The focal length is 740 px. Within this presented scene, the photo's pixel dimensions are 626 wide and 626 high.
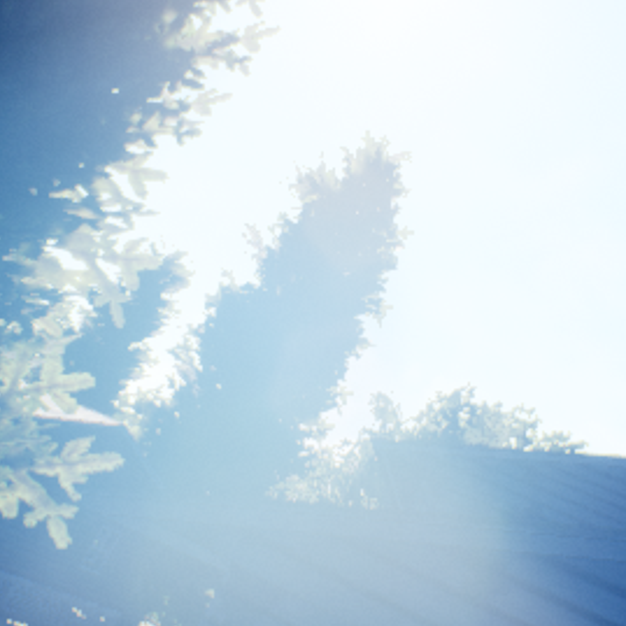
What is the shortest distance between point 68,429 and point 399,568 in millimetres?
21007

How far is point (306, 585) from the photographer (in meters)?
6.13

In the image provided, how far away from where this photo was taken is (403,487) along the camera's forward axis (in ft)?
64.1

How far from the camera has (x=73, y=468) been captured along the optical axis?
6.92 m

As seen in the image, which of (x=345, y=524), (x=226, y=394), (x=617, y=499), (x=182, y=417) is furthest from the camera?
(x=226, y=394)

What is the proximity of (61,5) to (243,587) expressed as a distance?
5161 mm

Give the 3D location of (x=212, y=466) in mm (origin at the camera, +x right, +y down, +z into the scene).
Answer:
(-3857, 6032, 29724)

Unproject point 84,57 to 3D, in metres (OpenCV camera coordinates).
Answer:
(-2.01, -2.27, 6.64)

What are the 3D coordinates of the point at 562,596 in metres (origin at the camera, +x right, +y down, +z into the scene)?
(1.95, 2.20, 5.76)

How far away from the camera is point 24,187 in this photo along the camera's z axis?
7.95 metres

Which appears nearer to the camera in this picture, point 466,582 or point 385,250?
point 466,582

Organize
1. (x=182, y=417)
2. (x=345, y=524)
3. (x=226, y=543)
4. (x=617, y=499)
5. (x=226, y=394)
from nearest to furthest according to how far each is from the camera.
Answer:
(x=345, y=524), (x=226, y=543), (x=617, y=499), (x=182, y=417), (x=226, y=394)

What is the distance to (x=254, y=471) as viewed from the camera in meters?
31.4

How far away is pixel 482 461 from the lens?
1616cm

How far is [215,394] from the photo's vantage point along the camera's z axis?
33.3 m

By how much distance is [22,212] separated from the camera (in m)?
7.19

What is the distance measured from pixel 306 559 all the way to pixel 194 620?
2790 centimetres

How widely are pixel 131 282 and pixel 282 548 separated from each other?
13.4 feet

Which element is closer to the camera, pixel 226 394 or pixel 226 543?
pixel 226 543

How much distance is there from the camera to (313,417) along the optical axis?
3554 cm

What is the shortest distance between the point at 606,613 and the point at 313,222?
29822 millimetres

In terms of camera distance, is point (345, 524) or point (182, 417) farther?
point (182, 417)

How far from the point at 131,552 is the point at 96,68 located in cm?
2472
